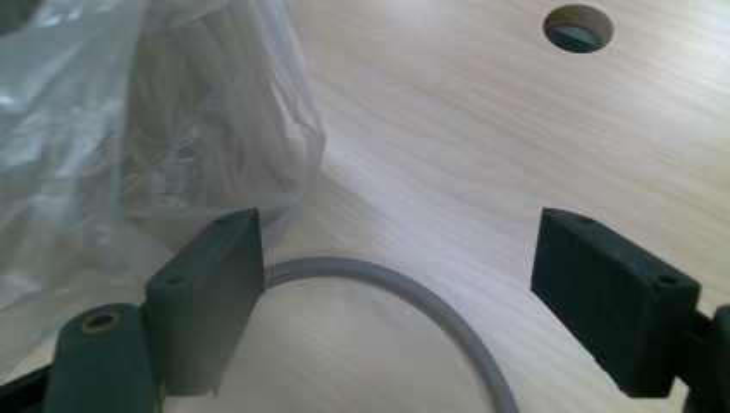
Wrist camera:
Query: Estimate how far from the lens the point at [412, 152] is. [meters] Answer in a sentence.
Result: The distance from the camera to the point at [412, 152] is 0.259 m.
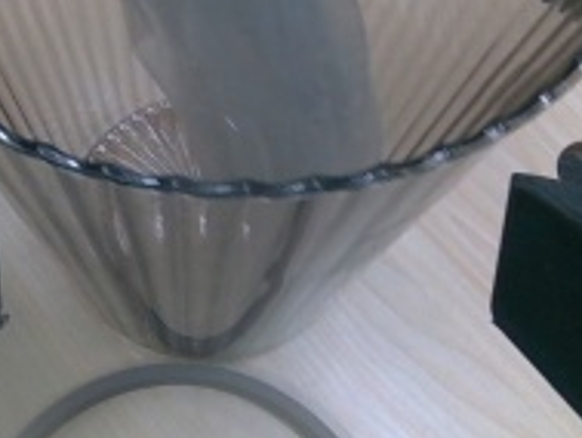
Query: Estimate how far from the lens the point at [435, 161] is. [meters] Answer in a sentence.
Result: The distance from the camera to the point at [435, 161] is 0.134 m.
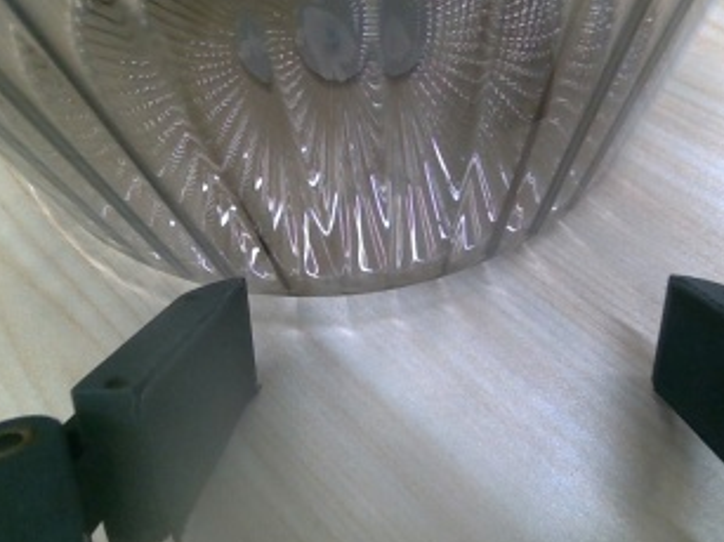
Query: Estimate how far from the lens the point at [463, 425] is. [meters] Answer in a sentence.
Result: The distance from the camera to the point at [463, 425] is 0.096 m.
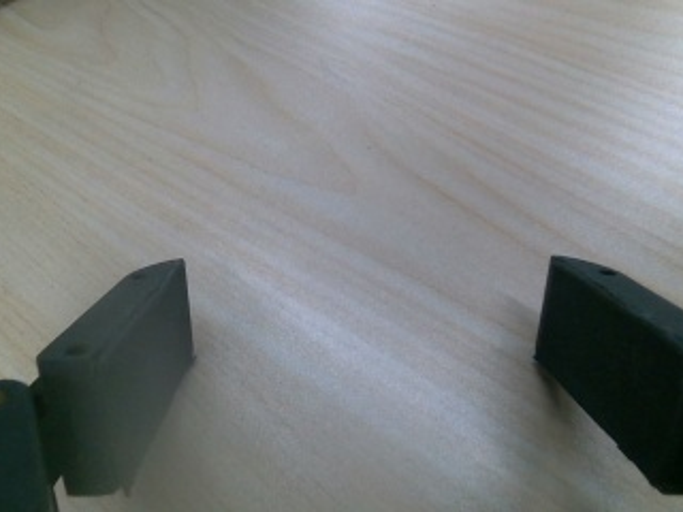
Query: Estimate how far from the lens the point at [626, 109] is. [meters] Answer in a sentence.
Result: The distance from the camera to the point at [626, 109] is 0.141 m.
